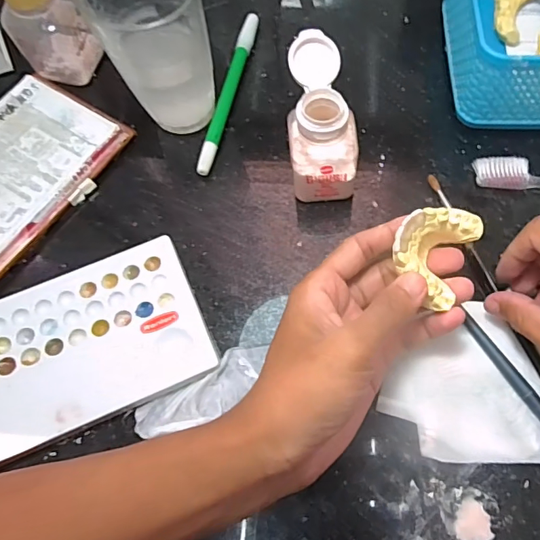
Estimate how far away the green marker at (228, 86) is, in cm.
34.0
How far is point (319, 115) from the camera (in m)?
0.270
